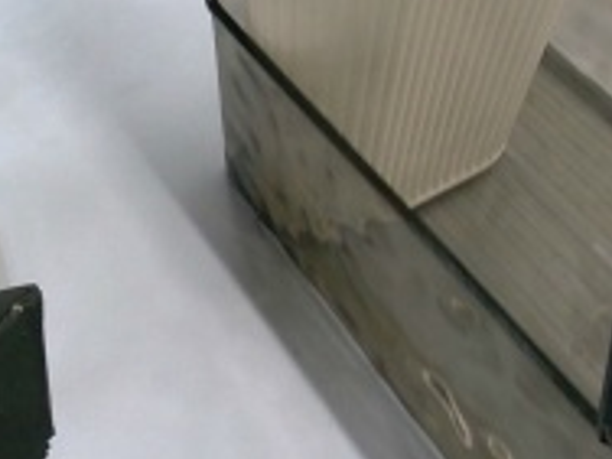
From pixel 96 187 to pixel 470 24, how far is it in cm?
13.9

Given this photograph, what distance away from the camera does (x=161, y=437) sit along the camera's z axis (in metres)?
0.202

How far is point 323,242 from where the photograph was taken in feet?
0.674

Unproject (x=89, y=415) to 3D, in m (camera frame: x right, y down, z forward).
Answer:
(-0.065, 0.055, 0.204)

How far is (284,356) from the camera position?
0.219 metres

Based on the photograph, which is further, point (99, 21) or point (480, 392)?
point (99, 21)

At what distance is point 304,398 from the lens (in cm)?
21.1

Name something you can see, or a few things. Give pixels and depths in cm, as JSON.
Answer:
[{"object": "cream bottle", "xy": [421, 24], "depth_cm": 17.6}, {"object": "tray", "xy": [389, 333], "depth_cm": 19.4}]

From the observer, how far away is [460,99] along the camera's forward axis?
0.214 meters

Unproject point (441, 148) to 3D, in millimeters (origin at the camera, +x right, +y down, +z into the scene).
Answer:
(42, -25, 227)

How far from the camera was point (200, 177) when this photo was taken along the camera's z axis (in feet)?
0.845

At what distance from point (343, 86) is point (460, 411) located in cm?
8.7

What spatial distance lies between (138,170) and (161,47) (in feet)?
0.216

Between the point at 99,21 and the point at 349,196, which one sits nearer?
the point at 349,196

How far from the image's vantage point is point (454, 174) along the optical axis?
0.808 ft

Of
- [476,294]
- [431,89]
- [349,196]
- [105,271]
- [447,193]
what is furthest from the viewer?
[447,193]

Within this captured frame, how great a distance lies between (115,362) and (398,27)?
0.127 meters

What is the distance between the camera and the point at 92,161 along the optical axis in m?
0.259
